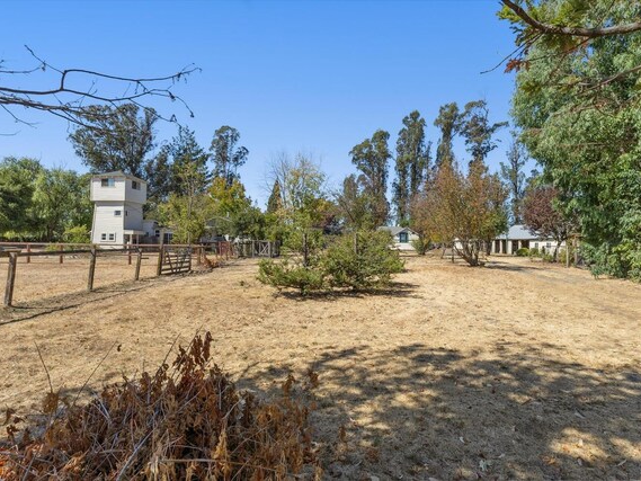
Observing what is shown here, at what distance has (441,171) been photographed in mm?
20431

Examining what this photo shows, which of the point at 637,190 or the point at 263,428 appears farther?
the point at 637,190

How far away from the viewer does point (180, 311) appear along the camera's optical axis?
295 inches

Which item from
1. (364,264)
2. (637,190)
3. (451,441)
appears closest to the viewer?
(451,441)

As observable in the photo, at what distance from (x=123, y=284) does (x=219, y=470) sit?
1110 cm

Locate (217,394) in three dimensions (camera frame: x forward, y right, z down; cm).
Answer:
(221, -56, 85)

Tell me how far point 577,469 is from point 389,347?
2.81 m

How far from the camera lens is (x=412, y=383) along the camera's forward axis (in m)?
4.02

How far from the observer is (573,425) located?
126 inches

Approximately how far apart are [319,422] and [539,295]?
31.1 feet

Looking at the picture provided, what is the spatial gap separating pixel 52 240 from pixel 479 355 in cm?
4384

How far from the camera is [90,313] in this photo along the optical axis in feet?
23.4

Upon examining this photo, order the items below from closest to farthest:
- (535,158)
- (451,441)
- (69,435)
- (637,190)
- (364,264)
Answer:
(69,435) → (451,441) → (364,264) → (637,190) → (535,158)

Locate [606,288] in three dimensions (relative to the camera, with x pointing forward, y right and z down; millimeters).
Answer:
(12521, 8909, 1508)

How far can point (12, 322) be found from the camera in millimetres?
6306

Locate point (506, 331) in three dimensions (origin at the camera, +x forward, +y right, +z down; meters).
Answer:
(6.39, 2.96, 1.45)

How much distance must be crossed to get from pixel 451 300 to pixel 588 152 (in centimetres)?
958

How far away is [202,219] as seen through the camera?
2969 centimetres

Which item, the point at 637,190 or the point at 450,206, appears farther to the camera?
the point at 450,206

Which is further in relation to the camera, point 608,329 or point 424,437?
point 608,329

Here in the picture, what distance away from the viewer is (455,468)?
2652 mm

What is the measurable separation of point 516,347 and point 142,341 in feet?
16.5

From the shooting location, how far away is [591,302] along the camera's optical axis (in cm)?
956
